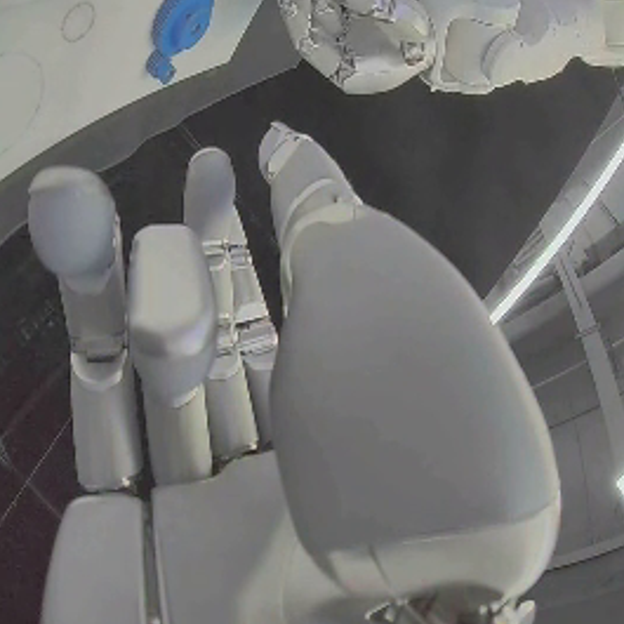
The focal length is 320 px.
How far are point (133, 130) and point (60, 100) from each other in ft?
0.451

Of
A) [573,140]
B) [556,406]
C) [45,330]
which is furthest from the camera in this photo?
[556,406]

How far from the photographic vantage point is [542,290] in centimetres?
250.1

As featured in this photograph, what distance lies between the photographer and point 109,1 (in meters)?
0.133

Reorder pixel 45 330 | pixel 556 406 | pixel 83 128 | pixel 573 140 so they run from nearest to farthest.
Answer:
pixel 83 128
pixel 45 330
pixel 573 140
pixel 556 406

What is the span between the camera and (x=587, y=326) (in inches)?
69.97

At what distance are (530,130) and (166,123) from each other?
114.4cm

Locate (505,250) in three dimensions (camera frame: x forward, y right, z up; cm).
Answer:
(113.1, 78.3, 17.9)

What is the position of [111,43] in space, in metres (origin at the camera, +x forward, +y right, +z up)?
(0.165, -0.146, 0.148)

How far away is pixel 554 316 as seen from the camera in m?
2.311

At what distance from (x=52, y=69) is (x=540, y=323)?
126.99 inches

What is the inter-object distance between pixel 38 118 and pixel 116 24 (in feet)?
0.245

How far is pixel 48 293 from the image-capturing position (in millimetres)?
580

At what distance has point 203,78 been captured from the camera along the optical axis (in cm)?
35.2

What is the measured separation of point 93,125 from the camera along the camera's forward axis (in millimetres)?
214

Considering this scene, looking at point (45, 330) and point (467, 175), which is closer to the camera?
point (45, 330)

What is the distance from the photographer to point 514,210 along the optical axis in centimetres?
103.8

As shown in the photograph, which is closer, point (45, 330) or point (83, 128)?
point (83, 128)

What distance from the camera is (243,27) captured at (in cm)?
32.6

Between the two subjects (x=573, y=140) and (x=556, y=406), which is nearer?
(x=573, y=140)

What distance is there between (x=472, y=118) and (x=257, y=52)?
30.74 inches

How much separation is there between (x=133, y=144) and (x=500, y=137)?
110.0 centimetres

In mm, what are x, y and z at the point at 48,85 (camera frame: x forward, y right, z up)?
(138, -171, 108)
